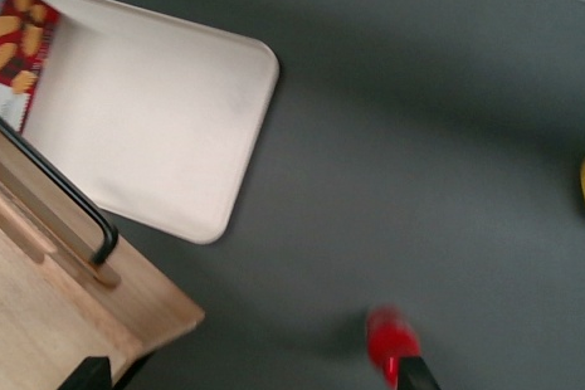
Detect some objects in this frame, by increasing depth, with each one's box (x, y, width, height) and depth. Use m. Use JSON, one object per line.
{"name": "red plastic object", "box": [366, 306, 54, 84], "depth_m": 0.493}
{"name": "yellow oval object", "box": [30, 4, 17, 19], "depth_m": 0.642}
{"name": "yellow oval object", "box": [21, 25, 22, 32], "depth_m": 0.644}
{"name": "yellow oval object", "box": [11, 70, 27, 24], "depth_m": 0.651}

